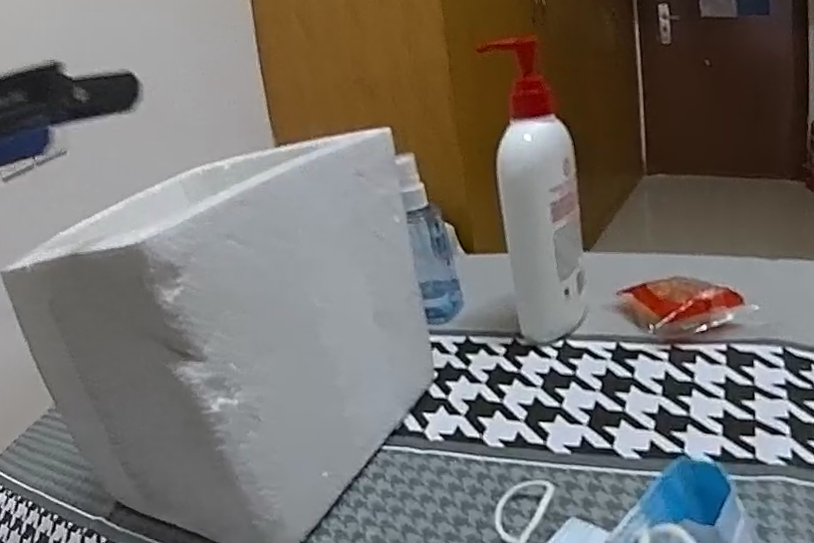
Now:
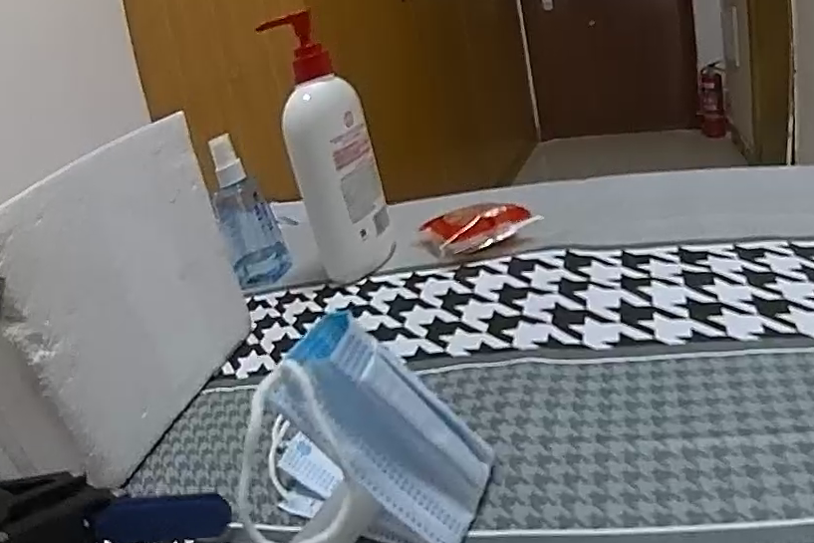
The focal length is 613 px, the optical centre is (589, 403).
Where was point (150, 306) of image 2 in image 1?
[343, 352]
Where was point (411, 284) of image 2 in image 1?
[620, 358]
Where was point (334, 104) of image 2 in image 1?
[554, 148]
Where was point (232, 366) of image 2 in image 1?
[417, 421]
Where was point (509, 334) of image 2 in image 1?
[749, 442]
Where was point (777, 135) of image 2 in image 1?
out of view
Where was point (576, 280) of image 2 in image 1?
[802, 386]
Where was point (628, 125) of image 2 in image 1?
[734, 169]
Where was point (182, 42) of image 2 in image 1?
[308, 32]
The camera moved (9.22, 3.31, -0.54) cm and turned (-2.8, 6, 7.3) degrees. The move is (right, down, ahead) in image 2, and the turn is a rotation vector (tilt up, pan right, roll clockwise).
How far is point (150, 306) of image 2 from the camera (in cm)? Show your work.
In image 1: (343, 352)
Lens distortion: too large to triangulate
Depth: about 27.5 cm
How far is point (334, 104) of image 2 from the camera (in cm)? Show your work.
In image 1: (554, 148)
Lens distortion: too large to triangulate
Depth: about 34.5 cm
